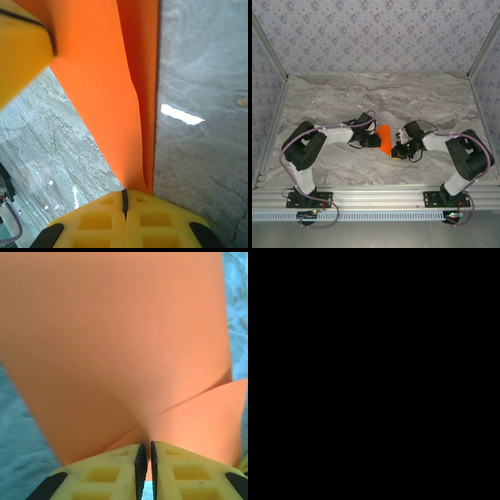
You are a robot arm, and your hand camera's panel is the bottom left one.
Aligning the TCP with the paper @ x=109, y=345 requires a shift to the left.
